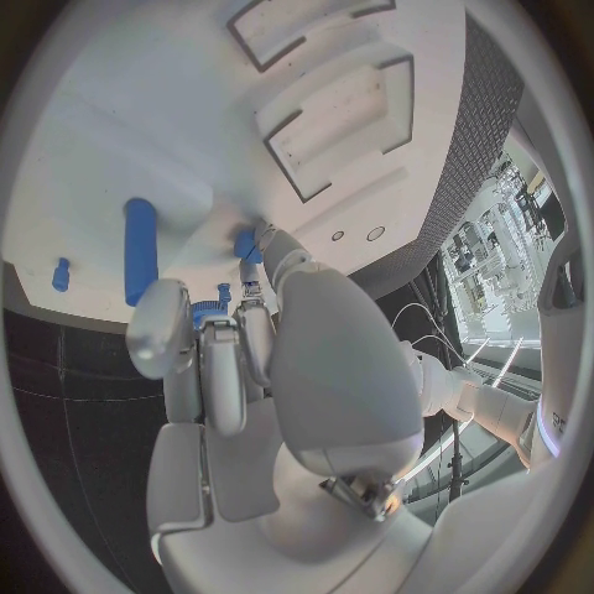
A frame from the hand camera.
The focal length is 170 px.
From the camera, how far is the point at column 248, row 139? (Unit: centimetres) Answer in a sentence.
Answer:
The estimated depth of the point at column 248, row 139 from the camera is 6.6 centimetres.
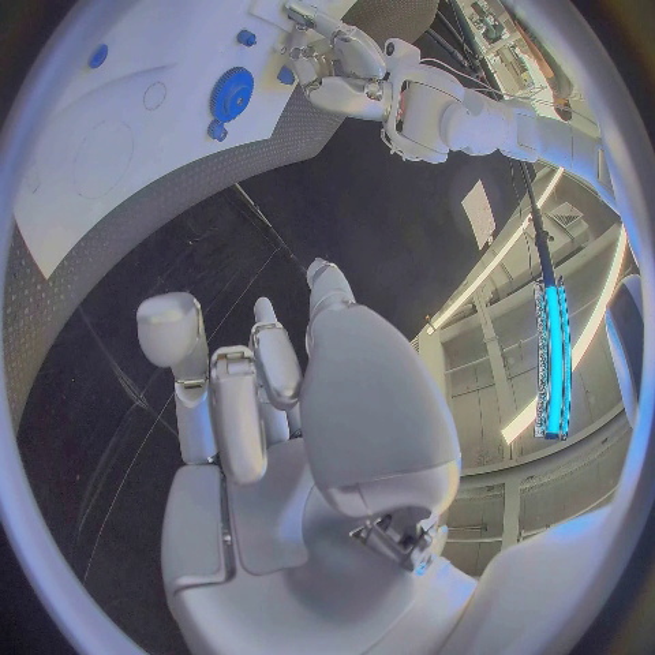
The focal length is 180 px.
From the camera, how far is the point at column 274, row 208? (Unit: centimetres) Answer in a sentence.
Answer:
The estimated depth of the point at column 274, row 208 from the camera is 88.2 centimetres.
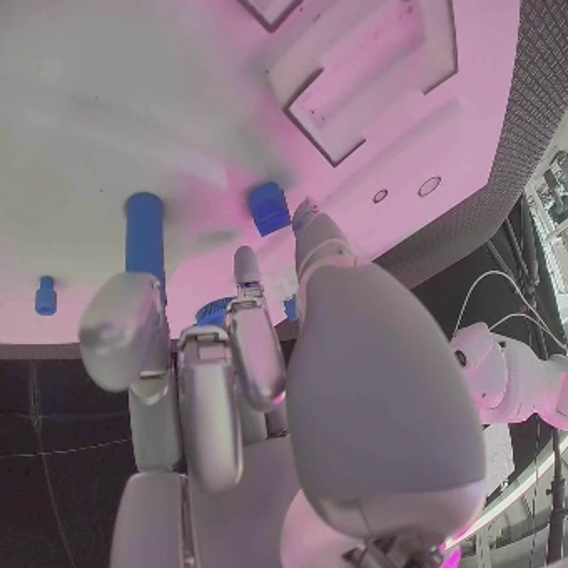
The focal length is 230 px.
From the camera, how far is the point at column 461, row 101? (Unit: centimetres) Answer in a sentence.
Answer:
The estimated depth of the point at column 461, row 101 from the camera is 9.4 centimetres.
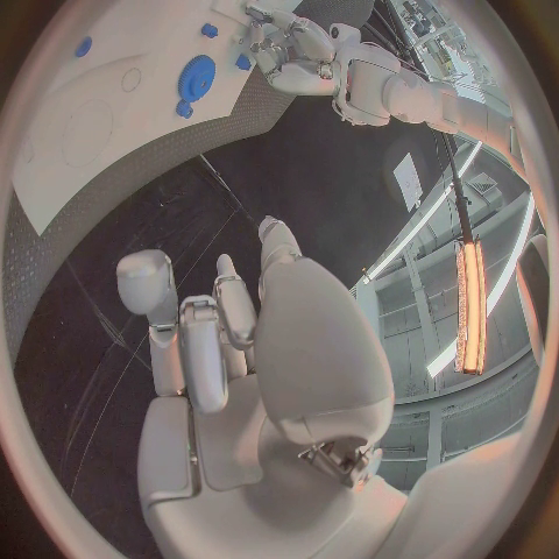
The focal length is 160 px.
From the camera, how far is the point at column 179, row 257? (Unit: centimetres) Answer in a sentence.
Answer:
The estimated depth of the point at column 179, row 257 from the camera is 68.0 centimetres.
